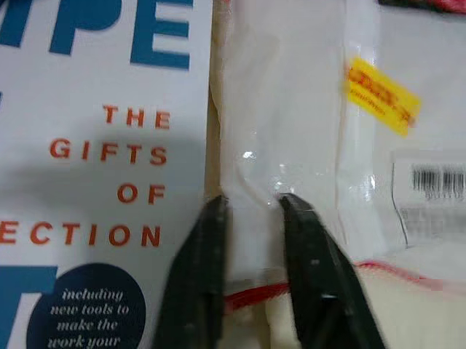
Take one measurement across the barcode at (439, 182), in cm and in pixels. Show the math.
Real size ≈ 1.4 cm
Edges: (439, 168), (439, 198)
Apparent size = 198 − 168 = 30 px
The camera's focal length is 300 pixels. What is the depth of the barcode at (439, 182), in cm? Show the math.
Depth = focal length × real size ÷ apparent size = 300 × 1.4 ÷ 30 = 14.0 cm
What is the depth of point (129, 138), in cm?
11.7
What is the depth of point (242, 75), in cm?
12.5
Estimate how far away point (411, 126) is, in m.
0.14
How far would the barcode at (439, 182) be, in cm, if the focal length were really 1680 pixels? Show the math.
Depth = focal length × real size ÷ apparent size = 1680 × 1.4 ÷ 30 = 78.4 cm
